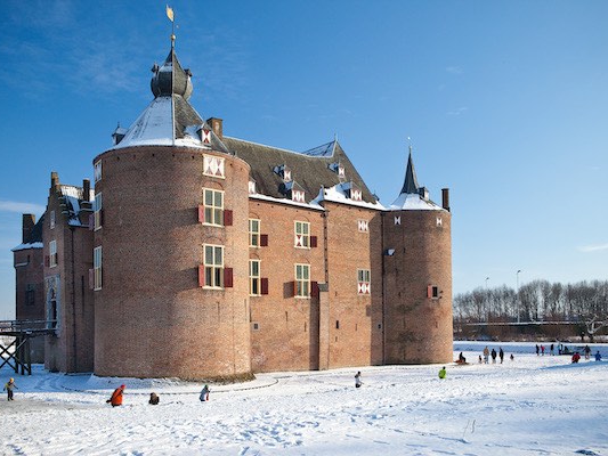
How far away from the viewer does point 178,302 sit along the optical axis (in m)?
25.4

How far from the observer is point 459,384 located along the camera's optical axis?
23112mm

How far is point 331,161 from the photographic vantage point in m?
41.2

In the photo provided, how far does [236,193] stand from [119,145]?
217 inches

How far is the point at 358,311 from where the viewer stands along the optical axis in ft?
121

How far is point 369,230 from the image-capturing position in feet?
126

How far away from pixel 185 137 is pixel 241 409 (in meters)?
13.5

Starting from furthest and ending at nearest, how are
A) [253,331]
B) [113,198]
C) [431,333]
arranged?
1. [431,333]
2. [253,331]
3. [113,198]

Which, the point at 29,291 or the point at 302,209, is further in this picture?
the point at 29,291

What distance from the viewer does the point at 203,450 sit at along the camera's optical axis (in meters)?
11.4

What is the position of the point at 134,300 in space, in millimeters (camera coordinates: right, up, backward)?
(-7053, -3007, -25475)

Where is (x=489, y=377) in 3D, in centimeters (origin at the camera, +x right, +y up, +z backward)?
(801, -646, -2617)

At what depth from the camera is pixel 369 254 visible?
38190 millimetres

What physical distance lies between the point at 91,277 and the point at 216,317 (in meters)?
6.42

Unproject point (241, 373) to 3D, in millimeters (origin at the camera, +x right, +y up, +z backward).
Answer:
(-2749, -6380, -26844)

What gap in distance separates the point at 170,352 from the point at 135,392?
2.17 m

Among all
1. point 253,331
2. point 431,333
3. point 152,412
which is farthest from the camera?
point 431,333

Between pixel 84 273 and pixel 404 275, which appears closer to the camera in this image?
pixel 84 273

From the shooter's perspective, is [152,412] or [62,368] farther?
[62,368]

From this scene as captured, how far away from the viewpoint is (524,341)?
6948 cm

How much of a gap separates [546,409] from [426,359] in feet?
78.1

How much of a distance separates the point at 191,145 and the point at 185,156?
0.65 meters

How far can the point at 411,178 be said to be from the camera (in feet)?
136
